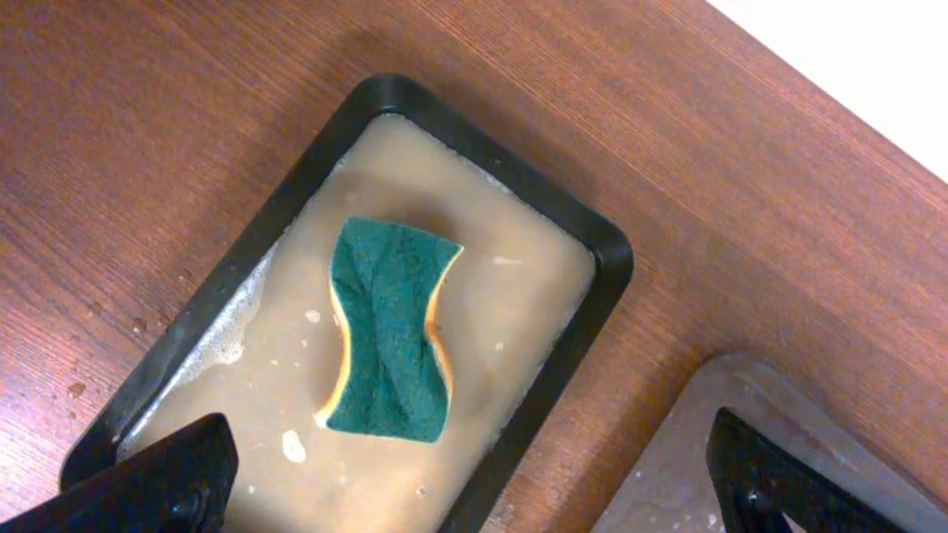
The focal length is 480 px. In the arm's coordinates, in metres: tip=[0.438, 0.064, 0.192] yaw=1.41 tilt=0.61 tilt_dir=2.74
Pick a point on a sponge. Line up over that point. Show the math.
Sponge: pixel (393, 259)
Going straight down, the gripper lands at: (421, 371)
Gap right in the image ≈ -0.017 m
Gap up in the image ≈ 0.059 m
Image right, in the arm's axes = (cos(yaw), sin(yaw)) = (cos(1.41), sin(1.41)) = (0.160, 0.987)
Image up, in the arm's axes = (-sin(yaw), cos(yaw)) = (-0.987, 0.160)
Move = gap right * image right + gap up * image up = -0.017 * (0.160, 0.987) + 0.059 * (-0.987, 0.160) = (-0.061, -0.007) m
Goal = tip + move = (0.438, 0.064) + (-0.061, -0.007) = (0.377, 0.057) m
Length of the move = sqrt((-0.061)^2 + (-0.007)^2) = 0.061 m
Lined up already (within 0.02 m)? 0.061 >= 0.02, so no
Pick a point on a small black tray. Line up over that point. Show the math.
Small black tray: pixel (387, 94)
Going straight down, the gripper lands at: (421, 371)
Gap right in the image ≈ -0.023 m
Gap up in the image ≈ 0.157 m
Image right, in the arm's axes = (cos(yaw), sin(yaw)) = (cos(1.41), sin(1.41)) = (0.160, 0.987)
Image up, in the arm's axes = (-sin(yaw), cos(yaw)) = (-0.987, 0.160)
Move = gap right * image right + gap up * image up = -0.023 * (0.160, 0.987) + 0.157 * (-0.987, 0.160) = (-0.159, 0.002) m
Goal = tip + move = (0.438, 0.064) + (-0.159, 0.002) = (0.279, 0.066) m
Length of the move = sqrt((-0.159)^2 + 0.002^2) = 0.159 m
Lined up already (within 0.02 m)? 0.159 >= 0.02, so no
